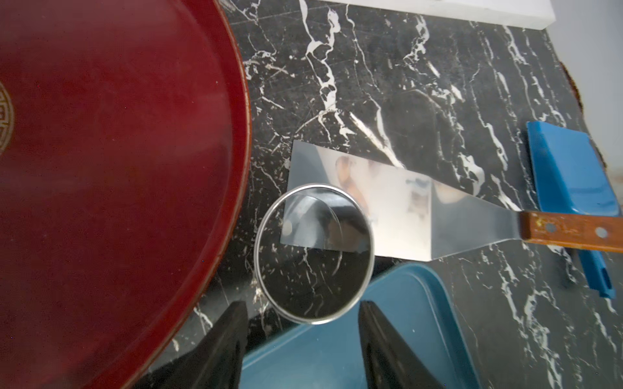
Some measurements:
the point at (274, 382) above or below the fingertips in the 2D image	below
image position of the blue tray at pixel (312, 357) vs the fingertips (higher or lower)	lower
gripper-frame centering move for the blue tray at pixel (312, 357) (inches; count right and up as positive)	[0.2, -2.7]
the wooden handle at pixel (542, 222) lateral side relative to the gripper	right
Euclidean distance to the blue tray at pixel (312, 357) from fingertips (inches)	2.8
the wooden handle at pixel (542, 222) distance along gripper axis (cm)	7.7
